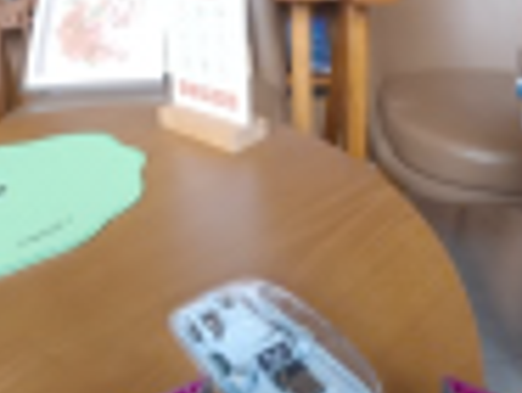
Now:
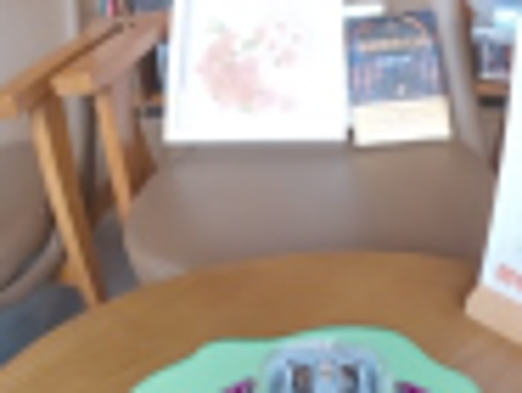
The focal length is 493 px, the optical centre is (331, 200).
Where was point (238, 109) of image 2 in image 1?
[82, 61]
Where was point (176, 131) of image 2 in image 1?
[35, 78]
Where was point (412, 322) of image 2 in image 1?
[120, 131]
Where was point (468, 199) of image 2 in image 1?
hidden
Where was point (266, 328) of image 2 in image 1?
[26, 139]
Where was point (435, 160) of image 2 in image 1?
hidden
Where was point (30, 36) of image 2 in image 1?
out of view
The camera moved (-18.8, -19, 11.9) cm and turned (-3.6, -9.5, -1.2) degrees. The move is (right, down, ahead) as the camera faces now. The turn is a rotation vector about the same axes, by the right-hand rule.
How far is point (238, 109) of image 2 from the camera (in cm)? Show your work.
Match in image 1: (82, 61)
Lens distortion: too large to triangulate
Depth ≈ 79.1 cm
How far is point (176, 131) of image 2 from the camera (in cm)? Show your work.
Match in image 1: (35, 78)
Lens distortion: too large to triangulate
Depth ≈ 77.9 cm
